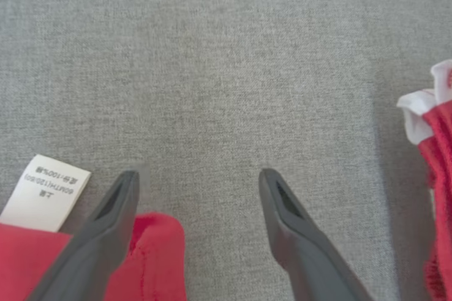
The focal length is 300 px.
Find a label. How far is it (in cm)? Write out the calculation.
Location: (52, 182)
Endpoints: (17, 183), (70, 211)
Size in the image = sqrt((70 - 17)^2 + (211 - 183)^2) = 60 px
Physical size: about 2.5 cm
Depth = focal length * physical size / size in the image = 300 * 2.5 / 60 = 12.5 cm
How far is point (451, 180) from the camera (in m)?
0.11
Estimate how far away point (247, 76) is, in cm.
15.1
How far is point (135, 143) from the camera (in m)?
0.14
